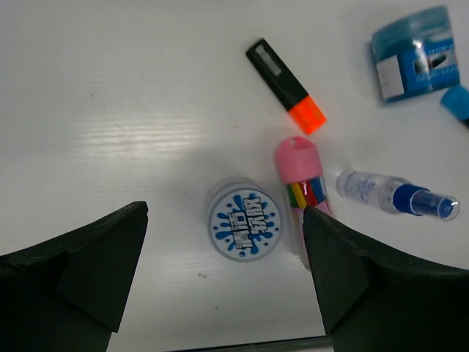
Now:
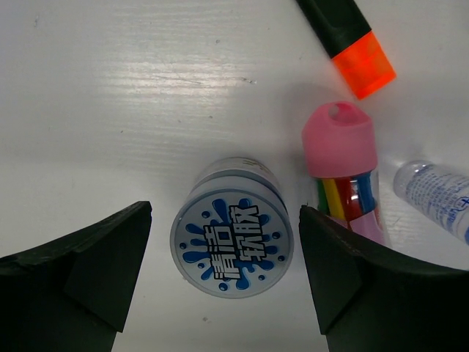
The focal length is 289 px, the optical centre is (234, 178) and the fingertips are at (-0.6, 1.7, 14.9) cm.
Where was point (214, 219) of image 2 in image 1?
[234, 208]
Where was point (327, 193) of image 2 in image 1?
[295, 192]
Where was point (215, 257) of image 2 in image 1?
[235, 234]
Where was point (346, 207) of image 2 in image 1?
[307, 199]
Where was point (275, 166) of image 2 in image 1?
[257, 181]
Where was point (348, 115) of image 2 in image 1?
[301, 143]
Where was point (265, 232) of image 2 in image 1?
[265, 213]
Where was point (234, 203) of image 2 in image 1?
[245, 196]
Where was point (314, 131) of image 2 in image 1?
[283, 154]
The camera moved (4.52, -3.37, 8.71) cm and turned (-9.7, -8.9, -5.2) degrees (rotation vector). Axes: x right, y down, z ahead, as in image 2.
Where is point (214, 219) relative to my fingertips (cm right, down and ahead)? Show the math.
Same point in image 1: (234, 208)
Lens distortion: small
Corrected for the turn = (234, 208) rotated by (9.7, 8.9, 5.2) degrees = (279, 161)
Parallax in x = 279 - 214 = 65 px
Pixels from centre = 279 - 234 = 45 px
Depth = (focal length * move right - pixels from centre * move ahead) / parallax = (289 * 4.52 - 45 * 8.71) / 65 = (1306.28 - 391.95) / 65 = 914.33 / 65 = 14.1 cm
Right of the camera = (x - centre x) * depth / focal length = (214 - 234) * 14.1 / 289 = -1.0 cm
Down from the camera = (y - centre y) * depth / focal length = (219 - 178) * 14.1 / 289 = 2.0 cm
From the fingertips = (right, down, depth) - fingertips = (-1.0, 2.0, 14.1) - (-0.6, 1.7, 14.9) = (-0.4, 0.3, -0.8) cm
Between the fingers? yes
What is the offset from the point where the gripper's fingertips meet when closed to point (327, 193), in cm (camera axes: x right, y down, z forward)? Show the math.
Same point in image 1: (295, 192)
Lens distortion: small
Corrected for the turn = (295, 192) rotated by (9.7, 8.9, 5.2) degrees = (345, 150)
Parallax in y = 150 - 193 = -43 px
Pixels from centre = 150 - 178 = -28 px
Depth = (focal length * move down - pixels from centre * move ahead) / parallax = (289 * (-3.37) - (-28) * 8.71) / (-43) = (-973.93 - (-243.88)) / (-43) = -730.05 / (-43) = 17.0 cm
Right of the camera = (x - centre x) * depth / focal length = (327 - 234) * 17.0 / 289 = 5.5 cm
Down from the camera = (y - centre y) * depth / focal length = (193 - 178) * 17.0 / 289 = 0.9 cm
From the fingertips = (right, down, depth) - fingertips = (5.5, 0.9, 17.0) - (-0.6, 1.7, 14.9) = (6.1, -0.8, 2.1) cm
Between the fingers? no
